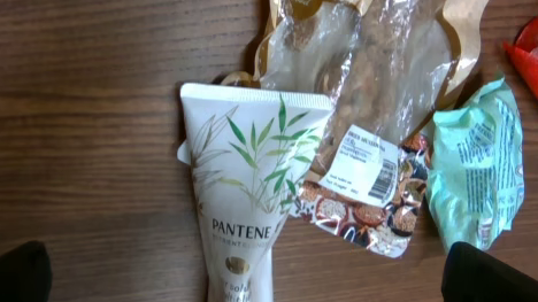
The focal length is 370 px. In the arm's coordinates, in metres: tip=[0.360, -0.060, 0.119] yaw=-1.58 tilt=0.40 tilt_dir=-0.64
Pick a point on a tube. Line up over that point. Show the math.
Tube: pixel (253, 126)
Going straight down, the gripper lands at: (190, 165)
Offset right in the picture: about 0.033 m
Offset up in the picture: about 0.020 m
Picture right, in the arm's axes = (cos(yaw), sin(yaw)) = (cos(-1.58), sin(-1.58)) = (-0.009, -1.000)
Picture up, in the arm's axes = (-sin(yaw), cos(yaw)) = (1.000, -0.009)
Move = offset right * picture right + offset up * picture up = 0.033 * (-0.009, -1.000) + 0.020 * (1.000, -0.009) = (0.020, -0.033) m
Goal = tip + move = (0.360, -0.060) + (0.020, -0.033) = (0.380, -0.093) m
Length of the move = sqrt(0.020^2 + (-0.033)^2) = 0.039 m
Already lined up (within 0.02 m)? 0.039 >= 0.02, so no
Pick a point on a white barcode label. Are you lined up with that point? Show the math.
White barcode label: pixel (360, 177)
Going straight down, the gripper lands at: (190, 165)
Offset right in the picture: about 0.098 m
Offset up in the picture: about -0.010 m
Picture right, in the arm's axes = (cos(yaw), sin(yaw)) = (cos(-1.58), sin(-1.58)) = (-0.009, -1.000)
Picture up, in the arm's axes = (-sin(yaw), cos(yaw)) = (1.000, -0.009)
Move = offset right * picture right + offset up * picture up = 0.098 * (-0.009, -1.000) + (-0.010) * (1.000, -0.009) = (-0.011, -0.098) m
Goal = tip + move = (0.360, -0.060) + (-0.011, -0.098) = (0.349, -0.158) m
Length of the move = sqrt((-0.011)^2 + (-0.098)^2) = 0.099 m
Lined up (within 0.02 m)? 0.099 >= 0.02, so no
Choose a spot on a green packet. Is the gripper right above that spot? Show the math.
Green packet: pixel (475, 177)
Going straight down, the gripper lands at: (190, 165)
Offset right in the picture: about 0.182 m
Offset up in the picture: about -0.015 m
Picture right, in the arm's axes = (cos(yaw), sin(yaw)) = (cos(-1.58), sin(-1.58)) = (-0.009, -1.000)
Picture up, in the arm's axes = (-sin(yaw), cos(yaw)) = (1.000, -0.009)
Move = offset right * picture right + offset up * picture up = 0.182 * (-0.009, -1.000) + (-0.015) * (1.000, -0.009) = (-0.017, -0.182) m
Goal = tip + move = (0.360, -0.060) + (-0.017, -0.182) = (0.343, -0.242) m
Length of the move = sqrt((-0.017)^2 + (-0.182)^2) = 0.183 m
Lined up (within 0.02 m)? 0.183 >= 0.02, so no
